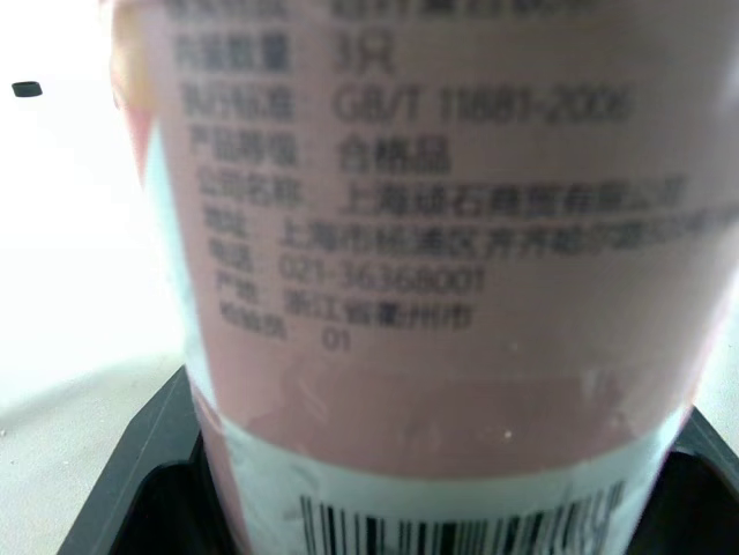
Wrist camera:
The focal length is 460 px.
printed label pixel ... [428, 265]
the surface at [435, 213] distance from viewpoint ... 44 mm
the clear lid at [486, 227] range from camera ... no clear lid visible
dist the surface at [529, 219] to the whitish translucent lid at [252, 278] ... can't see any whitish translucent lid
